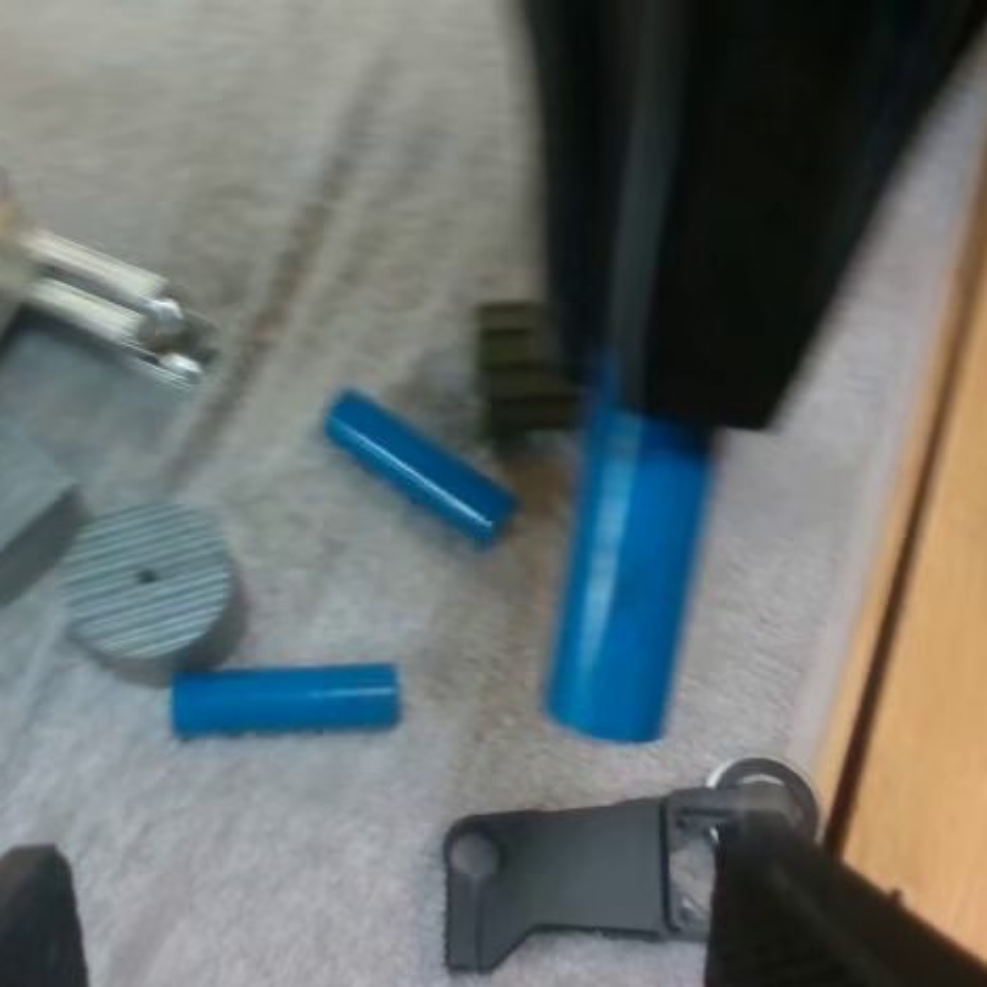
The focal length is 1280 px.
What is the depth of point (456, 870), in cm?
34.3
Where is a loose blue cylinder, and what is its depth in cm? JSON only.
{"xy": [286, 700], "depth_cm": 35.8}
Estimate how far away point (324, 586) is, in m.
0.387
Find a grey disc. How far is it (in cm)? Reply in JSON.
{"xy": [152, 591], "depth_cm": 36.1}
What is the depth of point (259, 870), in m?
0.354
